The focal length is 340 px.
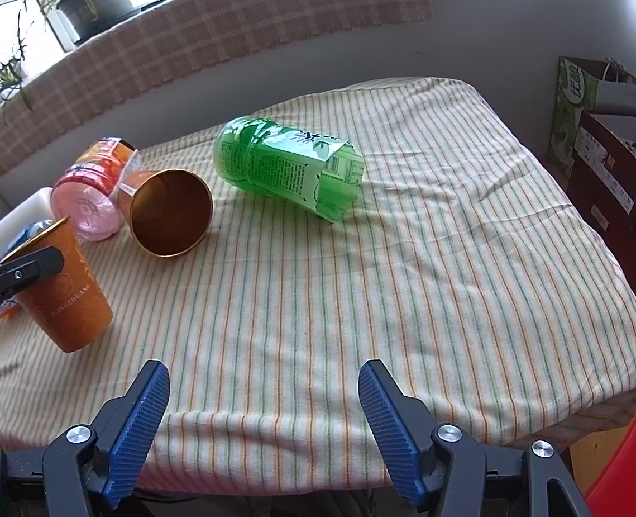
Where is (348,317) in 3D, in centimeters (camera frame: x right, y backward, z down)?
(1.9, -20.3, 3.5)

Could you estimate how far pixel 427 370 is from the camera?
17.1 centimetres

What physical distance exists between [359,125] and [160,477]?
1.135ft

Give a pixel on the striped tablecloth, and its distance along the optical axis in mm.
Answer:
(411,295), 203 mm

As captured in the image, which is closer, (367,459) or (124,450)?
(124,450)

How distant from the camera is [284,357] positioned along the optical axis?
0.192 metres

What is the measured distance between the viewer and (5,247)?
270mm

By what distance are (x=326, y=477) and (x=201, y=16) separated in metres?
0.549

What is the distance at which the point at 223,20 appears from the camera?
0.403 meters

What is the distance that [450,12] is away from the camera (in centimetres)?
41.6

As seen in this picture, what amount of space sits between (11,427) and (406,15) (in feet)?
2.266

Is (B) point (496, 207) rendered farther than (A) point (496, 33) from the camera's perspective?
No

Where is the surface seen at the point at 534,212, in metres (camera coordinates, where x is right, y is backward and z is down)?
(0.168, -0.226, -0.036)

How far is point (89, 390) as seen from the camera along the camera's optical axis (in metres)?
0.195

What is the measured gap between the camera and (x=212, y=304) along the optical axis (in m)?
0.229

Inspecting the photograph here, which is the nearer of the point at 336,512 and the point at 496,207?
the point at 496,207

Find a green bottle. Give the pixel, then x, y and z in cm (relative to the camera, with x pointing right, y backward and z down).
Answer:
(291, 166), at (-1.7, -23.3, -6.3)

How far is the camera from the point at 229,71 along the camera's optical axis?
0.462m

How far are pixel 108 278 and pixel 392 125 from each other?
1.021ft
